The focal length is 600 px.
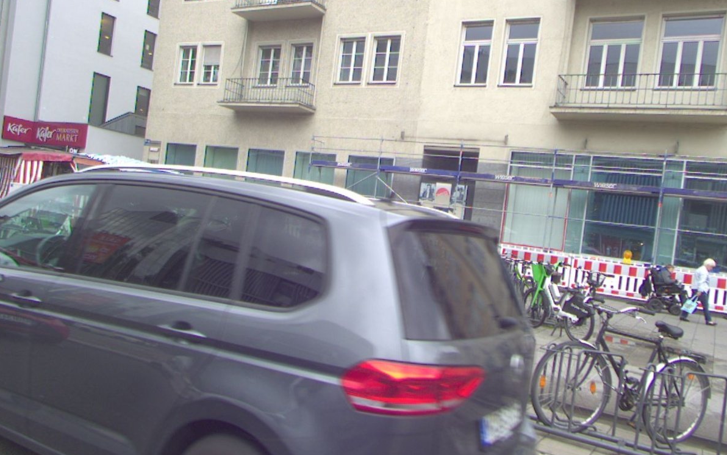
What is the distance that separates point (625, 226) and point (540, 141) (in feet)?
12.5

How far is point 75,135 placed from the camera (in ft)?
105

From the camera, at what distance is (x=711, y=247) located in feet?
55.5

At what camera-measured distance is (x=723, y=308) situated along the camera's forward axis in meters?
15.8

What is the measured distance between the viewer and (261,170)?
26208 millimetres

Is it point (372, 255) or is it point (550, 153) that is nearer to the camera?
point (372, 255)

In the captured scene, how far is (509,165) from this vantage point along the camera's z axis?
65.9 ft

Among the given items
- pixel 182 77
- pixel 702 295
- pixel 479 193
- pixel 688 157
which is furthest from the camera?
pixel 182 77

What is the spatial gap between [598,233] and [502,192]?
345cm

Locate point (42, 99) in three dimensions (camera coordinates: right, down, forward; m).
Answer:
(-18.17, -6.96, 34.37)

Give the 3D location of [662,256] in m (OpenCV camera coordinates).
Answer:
(8.83, 0.83, 17.69)

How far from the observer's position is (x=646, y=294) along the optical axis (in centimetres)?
1558

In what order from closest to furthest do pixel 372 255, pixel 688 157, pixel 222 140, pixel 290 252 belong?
pixel 372 255 < pixel 290 252 < pixel 688 157 < pixel 222 140

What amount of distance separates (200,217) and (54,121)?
23.7 metres

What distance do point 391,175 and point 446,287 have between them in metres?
20.8

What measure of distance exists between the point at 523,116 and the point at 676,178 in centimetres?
510

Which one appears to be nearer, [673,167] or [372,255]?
[372,255]

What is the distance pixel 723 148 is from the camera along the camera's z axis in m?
17.1

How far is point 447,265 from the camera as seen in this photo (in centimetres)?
217

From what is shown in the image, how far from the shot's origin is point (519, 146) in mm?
19775

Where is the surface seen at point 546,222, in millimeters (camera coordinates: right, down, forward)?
(6174, -186, 20262)

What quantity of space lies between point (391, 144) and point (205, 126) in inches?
388

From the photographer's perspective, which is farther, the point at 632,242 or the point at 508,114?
the point at 508,114
